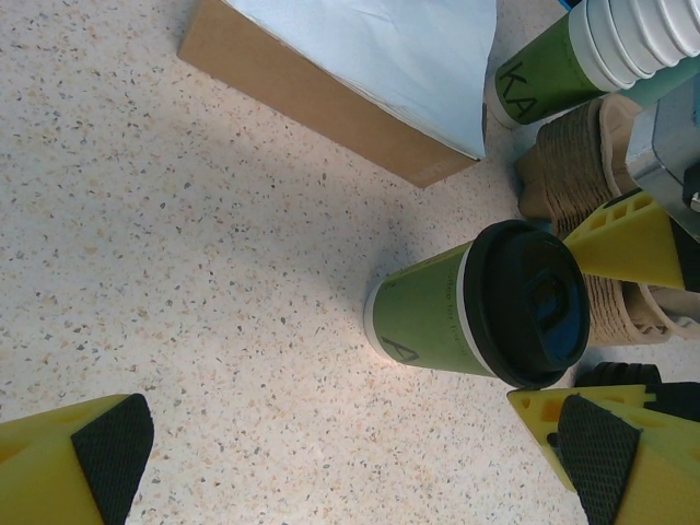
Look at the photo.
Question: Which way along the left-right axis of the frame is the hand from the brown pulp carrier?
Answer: Left.

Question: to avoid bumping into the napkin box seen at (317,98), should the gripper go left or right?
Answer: Right.

